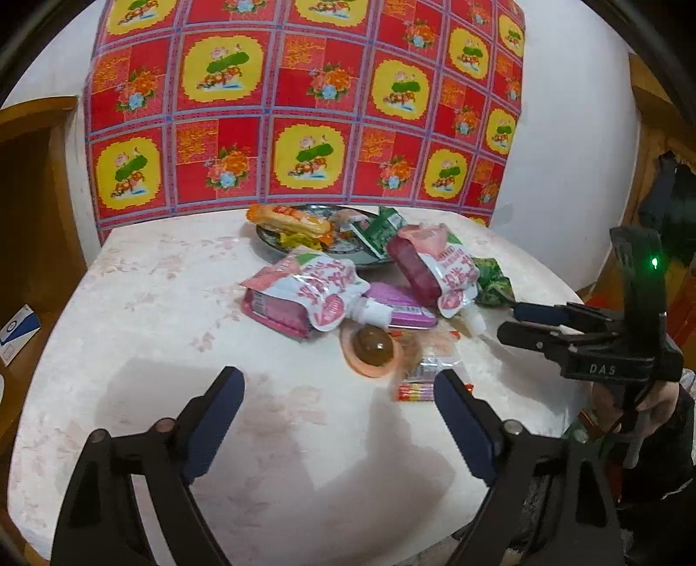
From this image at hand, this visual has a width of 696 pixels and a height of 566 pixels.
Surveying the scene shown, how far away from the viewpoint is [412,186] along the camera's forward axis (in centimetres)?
48.1

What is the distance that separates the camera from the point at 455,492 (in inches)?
3.81

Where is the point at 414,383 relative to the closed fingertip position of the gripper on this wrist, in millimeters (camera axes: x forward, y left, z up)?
(13, -45, -15)

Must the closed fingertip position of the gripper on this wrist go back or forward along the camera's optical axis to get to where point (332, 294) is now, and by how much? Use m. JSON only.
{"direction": "forward", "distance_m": 0.043}

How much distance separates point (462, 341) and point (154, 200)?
17.41 inches

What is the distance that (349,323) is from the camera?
19.2cm

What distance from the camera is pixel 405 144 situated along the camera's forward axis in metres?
0.420

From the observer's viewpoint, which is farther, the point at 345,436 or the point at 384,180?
the point at 384,180

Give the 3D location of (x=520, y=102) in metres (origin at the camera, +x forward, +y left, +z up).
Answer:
(0.407, -0.456, 0.482)

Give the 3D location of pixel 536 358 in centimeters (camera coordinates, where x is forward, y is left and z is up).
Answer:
(18.1, -17.5, -5.4)

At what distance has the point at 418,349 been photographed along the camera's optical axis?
0.152m

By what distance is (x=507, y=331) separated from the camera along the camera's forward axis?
0.568 ft

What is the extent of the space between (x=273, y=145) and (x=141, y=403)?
1.234ft

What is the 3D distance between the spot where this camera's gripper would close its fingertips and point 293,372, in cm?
3.4

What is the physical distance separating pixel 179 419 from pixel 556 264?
4.840ft

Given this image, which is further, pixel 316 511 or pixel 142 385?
pixel 142 385

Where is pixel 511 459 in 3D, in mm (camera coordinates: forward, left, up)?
(49, -46, -43)

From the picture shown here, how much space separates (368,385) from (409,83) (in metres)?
0.478

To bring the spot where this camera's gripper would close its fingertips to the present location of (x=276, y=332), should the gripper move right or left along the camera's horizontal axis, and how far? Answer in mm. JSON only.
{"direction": "left", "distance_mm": 41}

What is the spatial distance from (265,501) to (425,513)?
74mm

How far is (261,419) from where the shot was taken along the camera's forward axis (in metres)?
0.123

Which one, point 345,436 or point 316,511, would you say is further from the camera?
point 345,436

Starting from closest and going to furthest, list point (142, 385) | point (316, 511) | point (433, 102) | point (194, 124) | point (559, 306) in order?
1. point (316, 511)
2. point (142, 385)
3. point (559, 306)
4. point (194, 124)
5. point (433, 102)

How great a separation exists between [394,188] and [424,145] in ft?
0.358

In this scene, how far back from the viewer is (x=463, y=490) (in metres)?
0.097

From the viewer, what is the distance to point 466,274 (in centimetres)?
19.1

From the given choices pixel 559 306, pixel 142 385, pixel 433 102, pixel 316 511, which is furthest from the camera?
pixel 433 102
